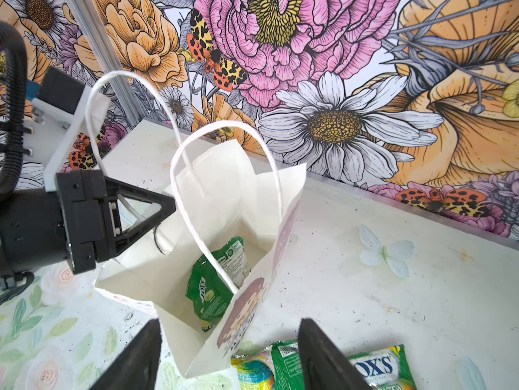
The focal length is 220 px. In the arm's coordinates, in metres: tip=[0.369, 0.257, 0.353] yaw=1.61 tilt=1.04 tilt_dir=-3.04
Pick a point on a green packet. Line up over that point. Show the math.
Green packet: at (267, 369)
Going straight down, the gripper lands at: (250, 349)
Offset right in the picture ~ 0.024 m
Offset up in the picture ~ -0.024 m
Picture right, in the arm's axes = (cos(yaw), sin(yaw)) = (cos(1.61), sin(1.61)) = (-0.039, 0.999)
Picture up, in the arm's axes = (-sin(yaw), cos(yaw)) = (-0.999, -0.039)
Move = offset right * picture right + offset up * picture up = 0.024 * (-0.039, 0.999) + (-0.024) * (-0.999, -0.039) = (0.023, 0.025) m
Target = tip + move = (0.369, 0.257) + (0.023, 0.025) = (0.392, 0.282) m
Distance to move = sqrt(0.023**2 + 0.025**2) = 0.034 m
Lined up before moving (within 0.02 m)? 0.034 >= 0.02, so no
